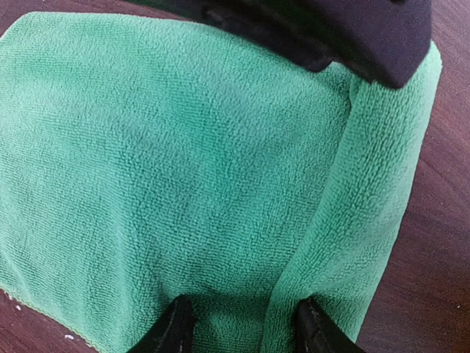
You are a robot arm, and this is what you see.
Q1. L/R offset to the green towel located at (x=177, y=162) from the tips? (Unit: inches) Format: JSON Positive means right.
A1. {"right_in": -1.0}

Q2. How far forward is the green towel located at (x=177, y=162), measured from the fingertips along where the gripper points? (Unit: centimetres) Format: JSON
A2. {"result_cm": 2.4}

